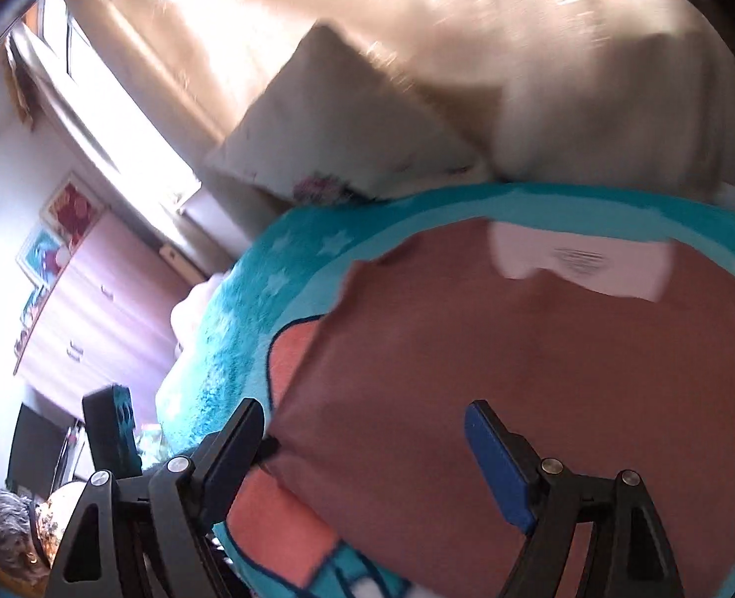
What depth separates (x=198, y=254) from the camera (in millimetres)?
1174

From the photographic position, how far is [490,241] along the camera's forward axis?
280mm

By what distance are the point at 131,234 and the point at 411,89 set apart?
1562mm

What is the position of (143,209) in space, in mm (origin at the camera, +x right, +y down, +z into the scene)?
(-880, -364, 935)

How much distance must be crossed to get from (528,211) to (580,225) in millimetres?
62

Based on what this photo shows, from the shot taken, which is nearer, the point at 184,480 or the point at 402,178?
the point at 184,480

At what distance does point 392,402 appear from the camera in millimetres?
207

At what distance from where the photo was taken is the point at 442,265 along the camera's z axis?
0.29 meters

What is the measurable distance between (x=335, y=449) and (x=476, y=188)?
33.9 centimetres

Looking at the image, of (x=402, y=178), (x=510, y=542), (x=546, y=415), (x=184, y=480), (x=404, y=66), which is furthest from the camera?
(x=402, y=178)

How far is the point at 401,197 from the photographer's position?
41.0 cm

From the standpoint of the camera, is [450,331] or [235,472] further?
[450,331]

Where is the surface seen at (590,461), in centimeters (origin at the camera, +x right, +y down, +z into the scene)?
(12.6, 9.0, 12.0)

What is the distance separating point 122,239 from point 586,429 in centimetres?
174.7

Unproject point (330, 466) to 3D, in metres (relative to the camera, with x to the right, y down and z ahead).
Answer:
(-0.026, 0.116, 0.189)

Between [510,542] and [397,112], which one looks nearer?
[510,542]

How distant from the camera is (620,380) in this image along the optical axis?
0.453 ft

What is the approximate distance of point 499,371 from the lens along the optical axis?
7.43 inches

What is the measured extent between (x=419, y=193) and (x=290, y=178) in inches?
6.98

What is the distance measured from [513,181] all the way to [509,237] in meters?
0.13

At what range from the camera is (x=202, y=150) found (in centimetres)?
48.8

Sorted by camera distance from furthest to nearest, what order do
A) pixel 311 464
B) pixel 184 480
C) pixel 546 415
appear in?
pixel 311 464
pixel 546 415
pixel 184 480

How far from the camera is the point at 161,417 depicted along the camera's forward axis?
360 mm
